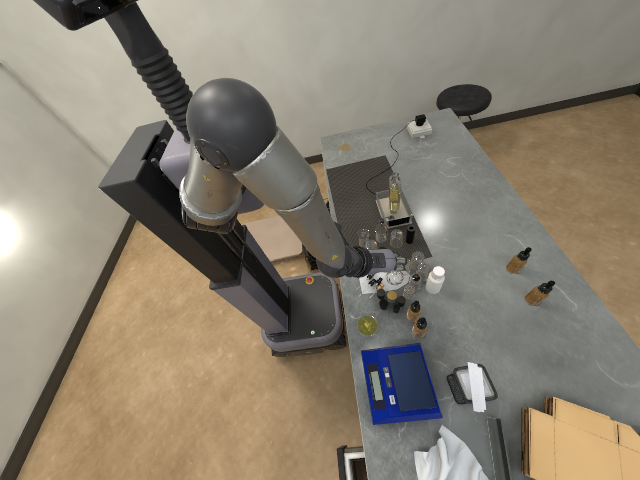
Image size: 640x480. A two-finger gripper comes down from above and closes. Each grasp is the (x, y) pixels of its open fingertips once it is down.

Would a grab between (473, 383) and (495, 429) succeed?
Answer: No

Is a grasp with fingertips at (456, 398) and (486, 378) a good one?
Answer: Yes

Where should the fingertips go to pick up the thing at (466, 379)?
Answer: [[452, 390], [489, 379]]

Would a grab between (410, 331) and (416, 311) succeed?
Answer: No

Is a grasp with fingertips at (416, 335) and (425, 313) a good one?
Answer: Yes

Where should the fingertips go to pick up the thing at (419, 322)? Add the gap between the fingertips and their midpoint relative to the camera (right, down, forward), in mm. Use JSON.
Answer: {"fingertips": [[411, 316], [432, 333]], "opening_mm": 62, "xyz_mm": [260, 217, 650]}

